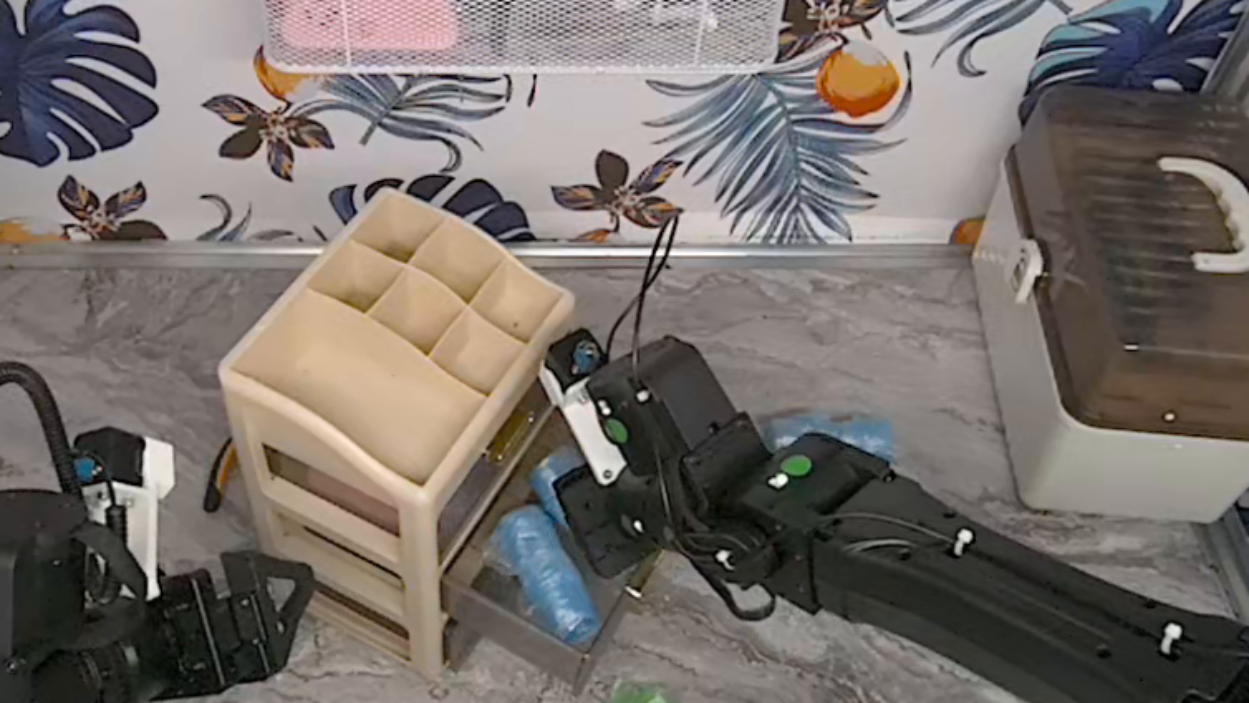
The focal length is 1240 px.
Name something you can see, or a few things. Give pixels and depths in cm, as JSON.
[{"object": "brown lidded storage box", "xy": [1157, 282], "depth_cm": 100.6}]
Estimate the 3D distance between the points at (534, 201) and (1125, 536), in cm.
62.0
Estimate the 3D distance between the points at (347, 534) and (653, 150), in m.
0.56
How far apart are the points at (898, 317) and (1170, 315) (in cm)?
25.8
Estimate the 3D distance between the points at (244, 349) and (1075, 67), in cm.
80.4
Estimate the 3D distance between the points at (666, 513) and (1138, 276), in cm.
55.4
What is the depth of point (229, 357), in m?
0.78
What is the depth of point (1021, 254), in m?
1.04
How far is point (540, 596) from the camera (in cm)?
87.1
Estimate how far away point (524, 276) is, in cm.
87.0
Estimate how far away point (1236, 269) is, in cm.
95.1
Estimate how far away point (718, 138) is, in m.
1.19
